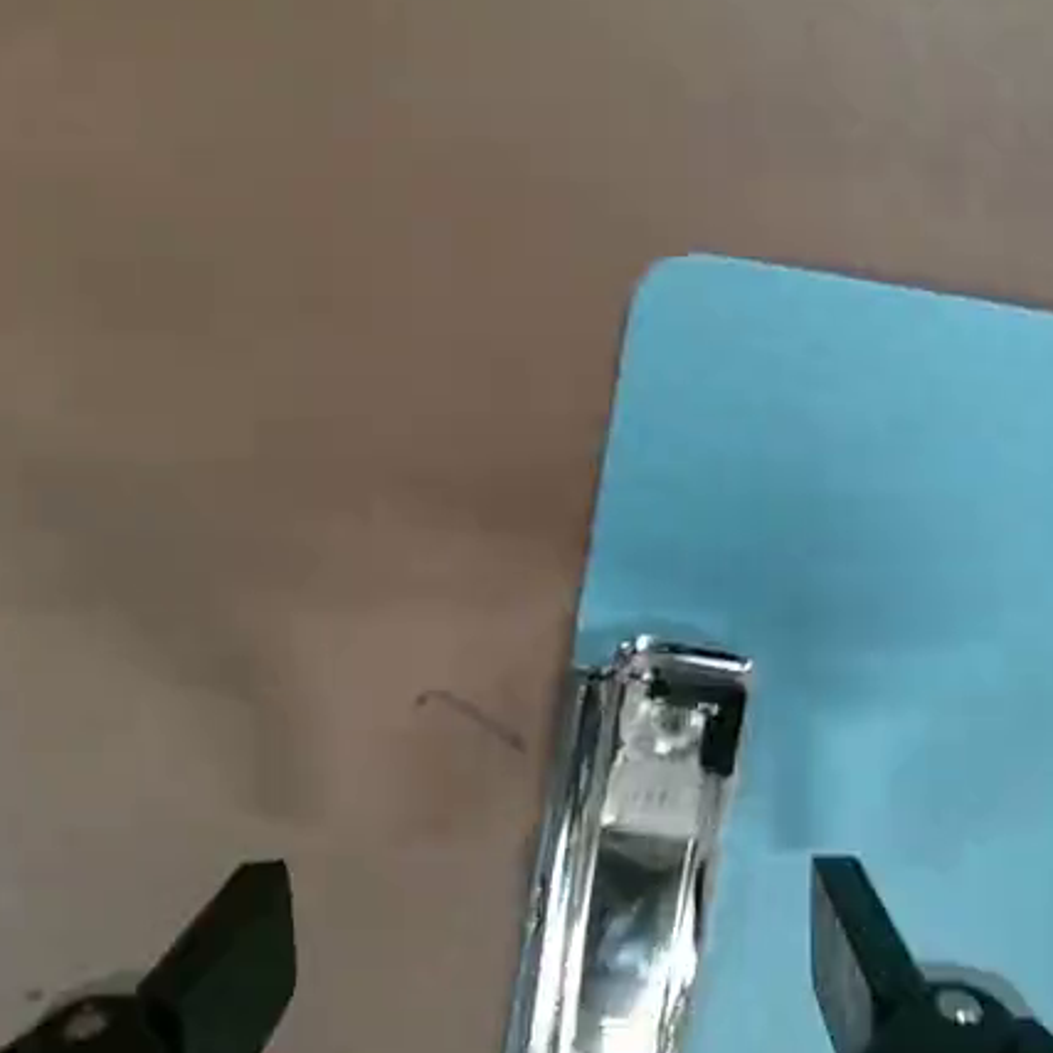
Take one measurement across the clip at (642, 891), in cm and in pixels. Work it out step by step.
Real span ≈ 3.0 cm
Edge pixels: (534, 871), (706, 904)
Span in pixels = √((706 − 534)² + (904 − 871)²) = 175 px
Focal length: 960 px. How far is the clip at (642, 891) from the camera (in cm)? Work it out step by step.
Depth = focal length × real span ÷ span in pixels = 960 × 3.0 ÷ 175 = 16.5 cm
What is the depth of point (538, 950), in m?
0.164
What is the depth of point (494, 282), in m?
0.148
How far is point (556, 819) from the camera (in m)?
0.161
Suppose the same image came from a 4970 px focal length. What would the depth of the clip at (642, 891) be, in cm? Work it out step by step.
Depth = focal length × real span ÷ span in pixels = 4970 × 3.0 ÷ 175 = 85.2 cm
